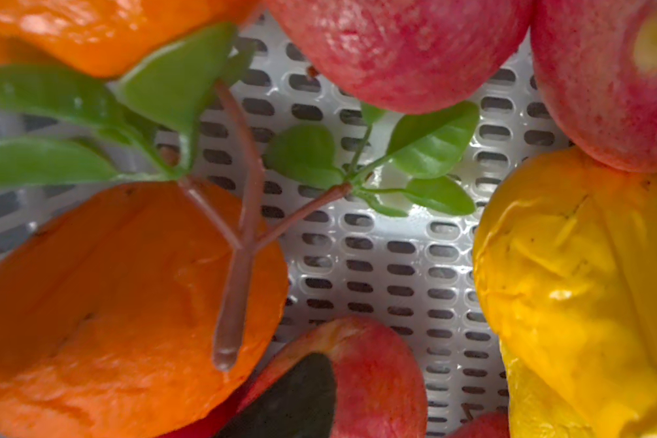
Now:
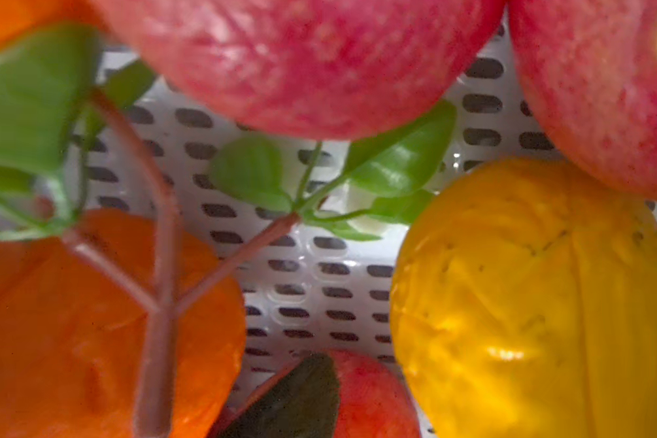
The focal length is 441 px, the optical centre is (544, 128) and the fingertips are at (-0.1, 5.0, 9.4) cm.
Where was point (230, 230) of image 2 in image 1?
[275, 205]
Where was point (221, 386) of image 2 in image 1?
[269, 328]
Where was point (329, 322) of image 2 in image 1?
[349, 293]
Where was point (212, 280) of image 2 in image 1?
[282, 228]
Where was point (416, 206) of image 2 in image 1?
[444, 189]
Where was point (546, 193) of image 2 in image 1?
[567, 171]
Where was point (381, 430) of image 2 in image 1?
[397, 377]
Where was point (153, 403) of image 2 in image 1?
[231, 322]
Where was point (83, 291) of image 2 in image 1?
[180, 231]
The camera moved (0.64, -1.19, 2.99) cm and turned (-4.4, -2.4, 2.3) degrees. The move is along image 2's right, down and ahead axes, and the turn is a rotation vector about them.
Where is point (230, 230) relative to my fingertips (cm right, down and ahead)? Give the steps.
Match in image 1: (275, 205)
Lens distortion: small
Without the rotation = (275, 205) rotated by (4.4, 2.4, -2.3) degrees = (305, 179)
Shift in x = 305 − 230 = 75 px
Pixels from centre = 305 − 544 = -239 px
Depth = (focal length × move right − pixels from centre × move ahead) ÷ shift = (441 × 0.64 − (-239) × 2.99) ÷ 75 = (282.24 − (-714.61)) ÷ 75 = 996.85 ÷ 75 = 13.3 cm
Right of the camera ≈ -9.5 cm
Down from the camera ≈ 2.9 cm
From the fingertips = (right, down, depth) − fingertips = (-9.5, 2.9, 13.3) − (-0.1, 5.0, 9.4) = (-9.4, -2.1, 3.9) cm
Between the fingers? no
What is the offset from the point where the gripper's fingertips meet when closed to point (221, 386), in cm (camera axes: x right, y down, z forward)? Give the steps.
Match in image 1: (269, 328)
Lens distortion: small
Without the rotation = (269, 328) rotated by (4.4, 2.4, -2.3) degrees = (309, 294)
Shift in y = 294 − 386 = -92 px
Pixels from centre = 294 − 128 = 166 px
Depth = (focal length × move down − pixels from centre × move ahead) ÷ shift = (441 × (-1.19) − 166 × 2.99) ÷ (-92) = (-524.79 − 496.34) ÷ (-92) = -1021.13 ÷ (-92) = 11.1 cm
Right of the camera ≈ -8.2 cm
Down from the camera ≈ 6.1 cm
From the fingertips = (right, down, depth) − fingertips = (-8.2, 6.1, 11.1) − (-0.1, 5.0, 9.4) = (-8.1, 1.1, 1.7) cm
Between the fingers? no
